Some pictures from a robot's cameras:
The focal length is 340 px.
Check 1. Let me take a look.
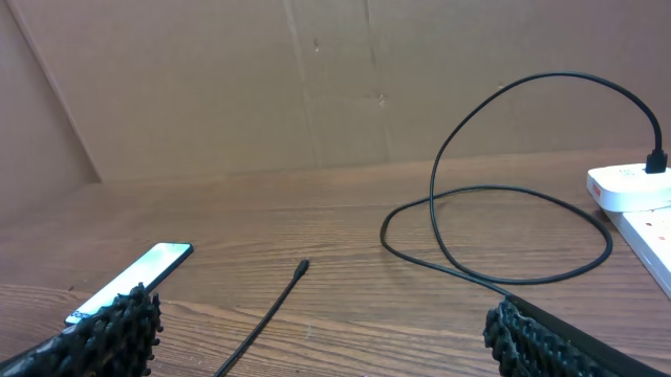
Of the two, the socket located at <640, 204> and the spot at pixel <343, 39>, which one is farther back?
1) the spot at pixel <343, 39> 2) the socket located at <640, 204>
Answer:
1
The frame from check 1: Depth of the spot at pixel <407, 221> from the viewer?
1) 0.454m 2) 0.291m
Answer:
1
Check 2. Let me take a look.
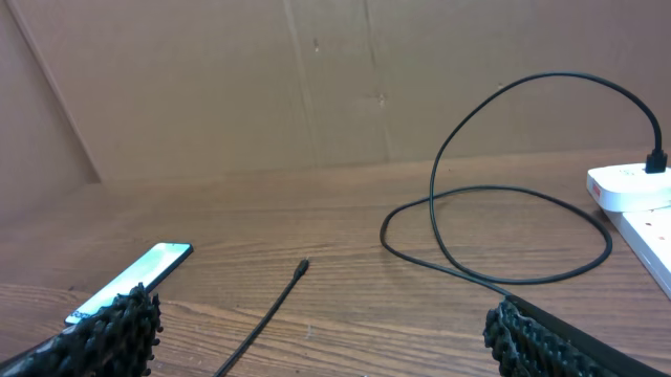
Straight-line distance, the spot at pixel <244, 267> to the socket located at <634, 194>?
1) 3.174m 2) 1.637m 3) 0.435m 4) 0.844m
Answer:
3
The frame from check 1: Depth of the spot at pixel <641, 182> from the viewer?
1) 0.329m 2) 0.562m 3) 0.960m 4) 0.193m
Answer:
1
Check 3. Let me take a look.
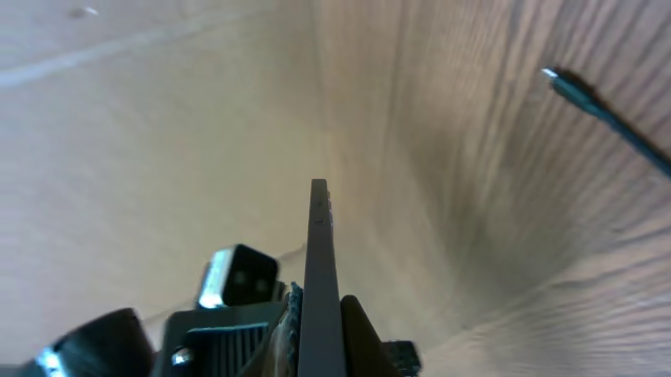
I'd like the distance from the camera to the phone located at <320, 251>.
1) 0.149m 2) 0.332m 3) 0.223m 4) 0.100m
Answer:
4
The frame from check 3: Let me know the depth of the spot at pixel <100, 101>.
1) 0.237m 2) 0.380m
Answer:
2
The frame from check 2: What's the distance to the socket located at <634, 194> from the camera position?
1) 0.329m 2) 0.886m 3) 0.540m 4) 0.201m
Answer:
1
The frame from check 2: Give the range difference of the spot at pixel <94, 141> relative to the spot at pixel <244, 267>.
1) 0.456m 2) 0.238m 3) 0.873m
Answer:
1
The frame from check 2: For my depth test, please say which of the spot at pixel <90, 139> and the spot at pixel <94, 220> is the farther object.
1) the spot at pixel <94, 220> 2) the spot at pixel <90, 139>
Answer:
2
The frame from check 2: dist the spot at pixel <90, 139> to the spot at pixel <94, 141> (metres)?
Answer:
0.013m
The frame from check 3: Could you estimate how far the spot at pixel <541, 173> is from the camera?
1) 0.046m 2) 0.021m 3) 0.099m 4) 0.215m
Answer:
4
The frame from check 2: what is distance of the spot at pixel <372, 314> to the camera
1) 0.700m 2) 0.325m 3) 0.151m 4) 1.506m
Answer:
2
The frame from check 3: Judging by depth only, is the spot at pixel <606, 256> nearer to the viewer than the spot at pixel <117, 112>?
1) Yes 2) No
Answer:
1
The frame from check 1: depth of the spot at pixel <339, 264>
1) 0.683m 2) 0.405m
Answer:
2
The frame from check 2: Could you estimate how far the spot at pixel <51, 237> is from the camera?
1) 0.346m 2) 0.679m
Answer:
2
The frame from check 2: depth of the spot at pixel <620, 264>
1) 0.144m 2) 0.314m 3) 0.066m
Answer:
2
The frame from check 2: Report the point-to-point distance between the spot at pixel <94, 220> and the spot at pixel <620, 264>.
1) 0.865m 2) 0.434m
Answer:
1
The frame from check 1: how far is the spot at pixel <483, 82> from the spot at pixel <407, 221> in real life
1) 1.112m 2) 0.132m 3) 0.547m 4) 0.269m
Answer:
4
